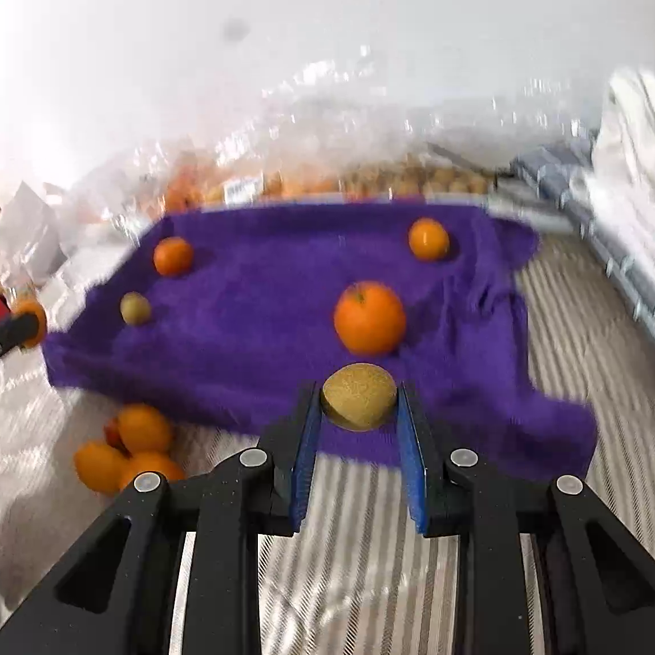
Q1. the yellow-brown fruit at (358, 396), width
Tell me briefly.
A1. Something like 2.4 cm.

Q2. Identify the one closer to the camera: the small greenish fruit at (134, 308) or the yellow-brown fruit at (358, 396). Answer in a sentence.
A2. It's the yellow-brown fruit.

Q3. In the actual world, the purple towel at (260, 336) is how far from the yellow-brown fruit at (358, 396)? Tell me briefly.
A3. Close to 15.0 cm.

